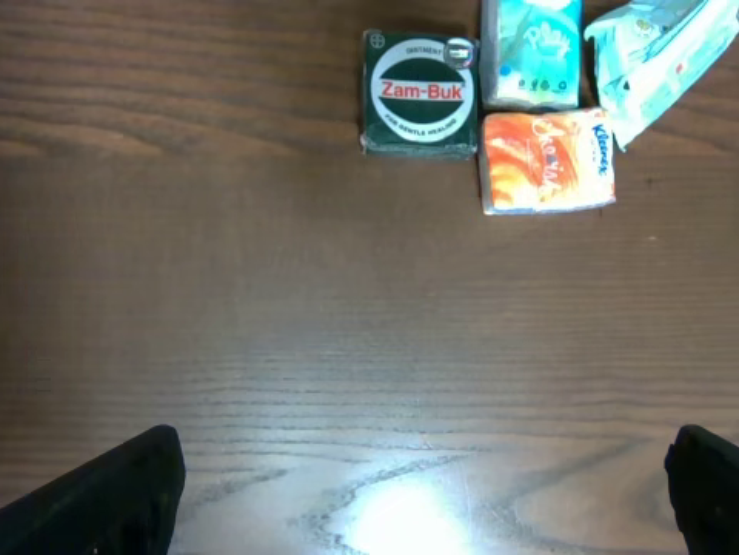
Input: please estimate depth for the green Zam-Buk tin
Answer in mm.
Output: 269
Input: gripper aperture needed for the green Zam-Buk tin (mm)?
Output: 61
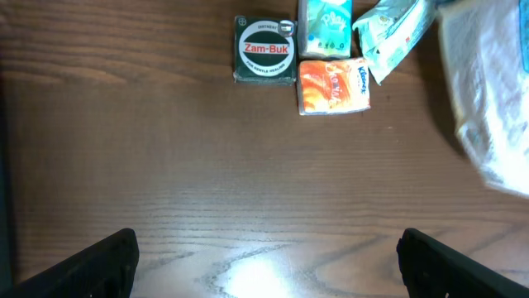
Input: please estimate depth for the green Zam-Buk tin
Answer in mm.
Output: 269
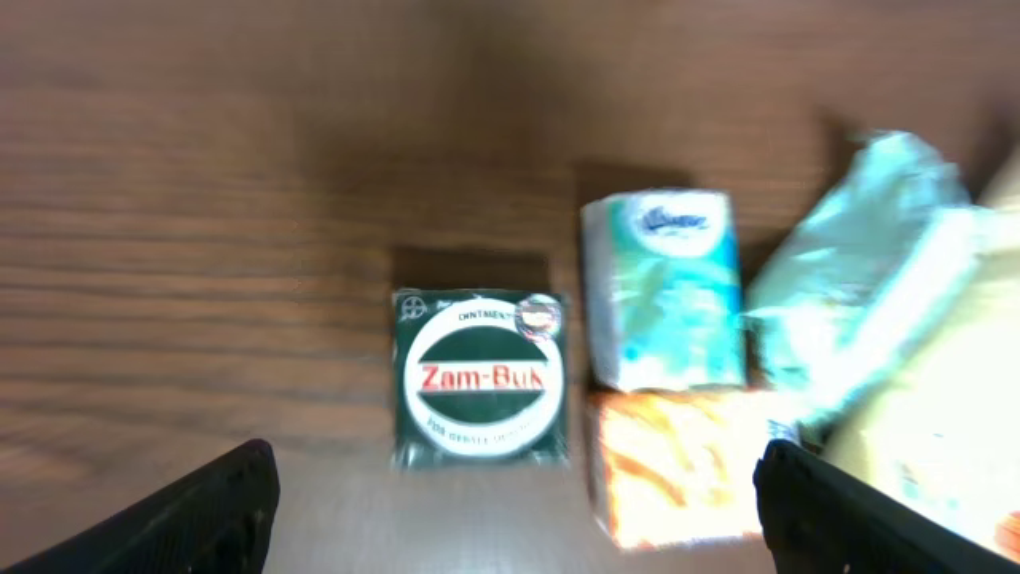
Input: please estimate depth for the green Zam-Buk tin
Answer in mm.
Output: 184
